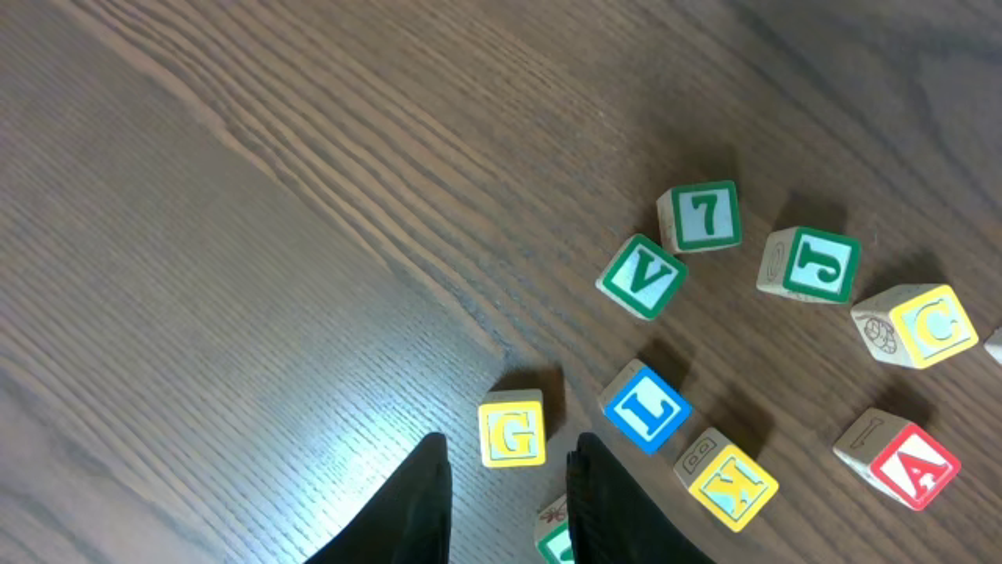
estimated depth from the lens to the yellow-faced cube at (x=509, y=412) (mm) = 240
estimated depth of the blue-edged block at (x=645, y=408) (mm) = 235
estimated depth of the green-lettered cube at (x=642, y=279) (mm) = 236
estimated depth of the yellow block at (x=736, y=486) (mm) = 231
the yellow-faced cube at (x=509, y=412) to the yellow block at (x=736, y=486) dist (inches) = 4.3
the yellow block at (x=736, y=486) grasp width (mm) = 30
